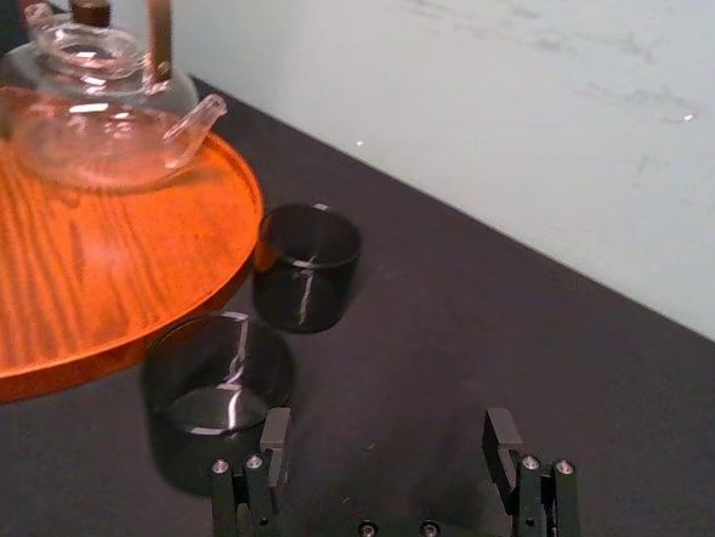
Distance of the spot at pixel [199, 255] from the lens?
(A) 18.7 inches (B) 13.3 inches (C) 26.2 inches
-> B
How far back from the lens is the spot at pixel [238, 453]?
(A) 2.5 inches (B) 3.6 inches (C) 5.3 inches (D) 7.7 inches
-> D
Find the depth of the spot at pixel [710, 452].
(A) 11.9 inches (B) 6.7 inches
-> A
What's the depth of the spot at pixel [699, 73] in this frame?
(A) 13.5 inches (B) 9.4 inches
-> A
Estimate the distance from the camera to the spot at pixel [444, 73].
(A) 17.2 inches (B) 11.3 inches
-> A
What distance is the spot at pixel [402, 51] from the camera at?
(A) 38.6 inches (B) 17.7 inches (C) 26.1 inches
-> B
